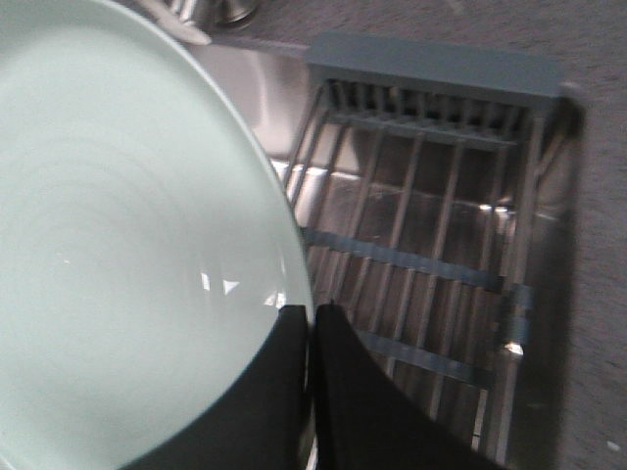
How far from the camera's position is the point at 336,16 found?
0.418 meters

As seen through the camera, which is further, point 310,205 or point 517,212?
point 310,205

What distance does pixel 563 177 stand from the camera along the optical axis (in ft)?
1.090

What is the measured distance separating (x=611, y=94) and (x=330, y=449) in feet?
1.183

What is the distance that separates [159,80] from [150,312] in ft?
0.249

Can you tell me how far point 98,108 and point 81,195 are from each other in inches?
1.20

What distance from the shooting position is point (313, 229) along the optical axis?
16.24 inches

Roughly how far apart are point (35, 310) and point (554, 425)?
260 mm

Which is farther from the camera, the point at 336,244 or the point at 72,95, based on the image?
the point at 336,244

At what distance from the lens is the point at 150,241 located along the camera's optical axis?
0.531 ft

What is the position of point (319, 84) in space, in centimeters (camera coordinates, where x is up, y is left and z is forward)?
(11.7, -0.4, 41.7)

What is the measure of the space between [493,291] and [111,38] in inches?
12.22

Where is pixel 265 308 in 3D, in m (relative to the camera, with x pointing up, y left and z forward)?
(-0.028, 0.015, 0.151)

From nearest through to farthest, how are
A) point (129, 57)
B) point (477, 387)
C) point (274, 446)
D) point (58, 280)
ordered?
point (274, 446) → point (129, 57) → point (58, 280) → point (477, 387)

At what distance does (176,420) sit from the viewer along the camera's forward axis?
0.160 meters

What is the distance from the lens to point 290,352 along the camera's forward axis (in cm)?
9.2

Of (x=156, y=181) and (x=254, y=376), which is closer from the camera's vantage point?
(x=254, y=376)

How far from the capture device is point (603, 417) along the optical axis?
0.259 metres

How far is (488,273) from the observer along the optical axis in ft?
1.220

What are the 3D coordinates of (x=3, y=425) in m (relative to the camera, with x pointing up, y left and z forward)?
(-0.076, 0.116, 0.180)

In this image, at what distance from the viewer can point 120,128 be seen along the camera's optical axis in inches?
6.27

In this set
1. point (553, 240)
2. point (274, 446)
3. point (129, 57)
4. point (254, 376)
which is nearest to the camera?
point (274, 446)

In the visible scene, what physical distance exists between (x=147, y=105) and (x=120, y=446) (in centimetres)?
11.6
